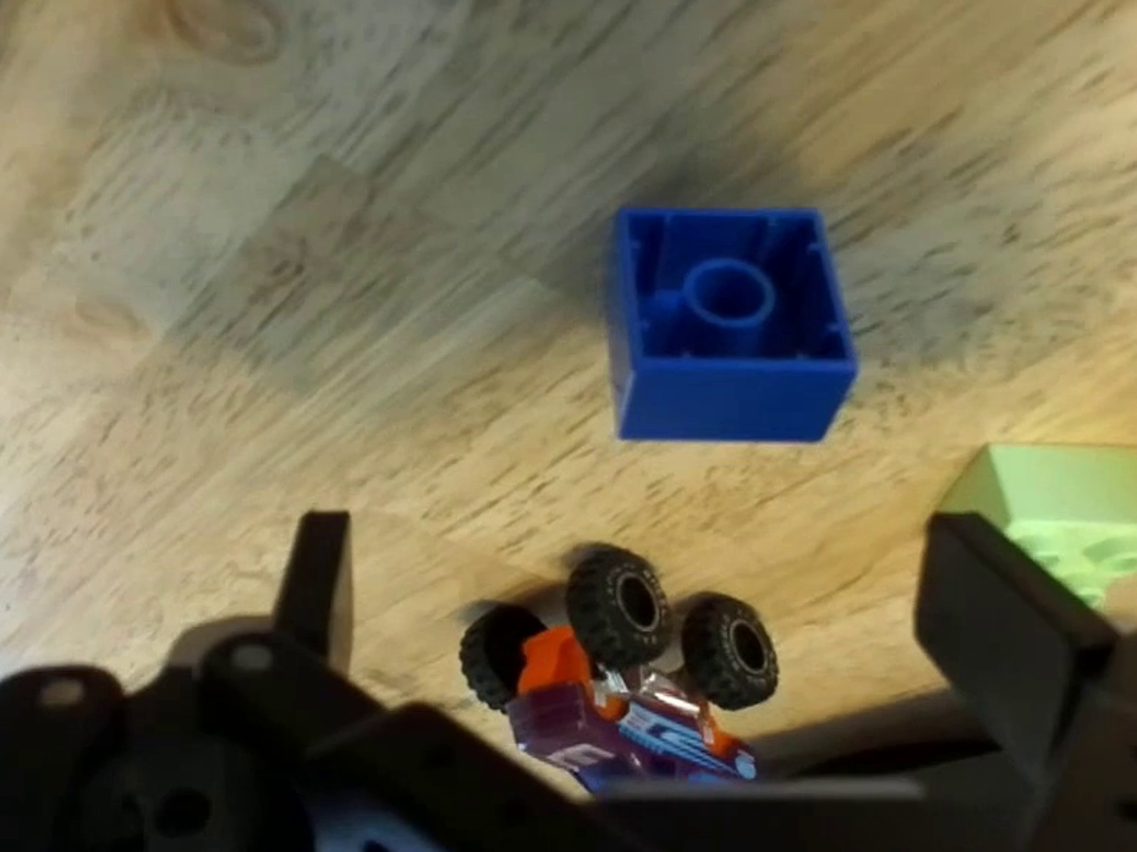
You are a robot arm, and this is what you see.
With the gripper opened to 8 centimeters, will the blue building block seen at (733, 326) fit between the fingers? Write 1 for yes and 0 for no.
1
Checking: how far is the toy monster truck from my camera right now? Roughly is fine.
The z-distance from the camera to the toy monster truck is 25 centimeters.
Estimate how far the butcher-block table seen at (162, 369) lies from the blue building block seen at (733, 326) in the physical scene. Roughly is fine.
In the real scene, the blue building block seen at (733, 326) and the butcher-block table are separated by 11 centimeters, point to point.
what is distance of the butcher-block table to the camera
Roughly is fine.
The depth of the butcher-block table is 20 centimeters.
